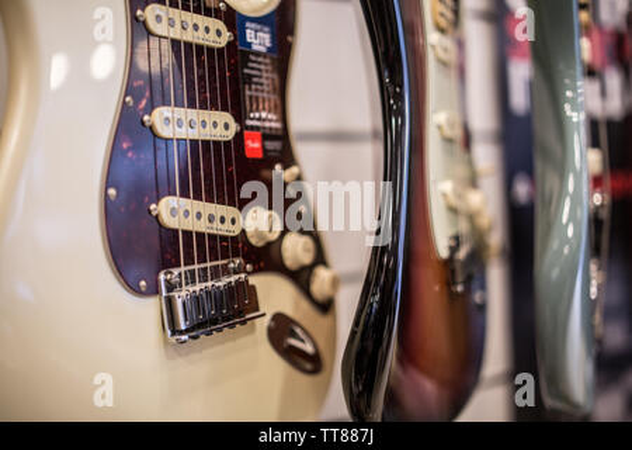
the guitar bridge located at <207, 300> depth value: 51.4 cm.
